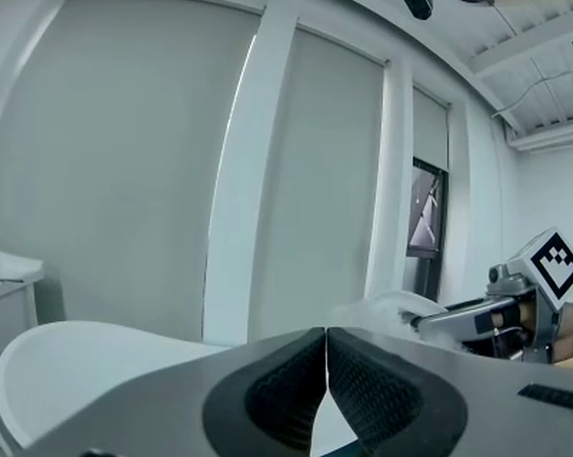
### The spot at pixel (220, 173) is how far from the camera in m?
0.95 meters

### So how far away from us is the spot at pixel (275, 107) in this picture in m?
1.01 meters

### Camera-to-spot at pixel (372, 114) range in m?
1.29 meters

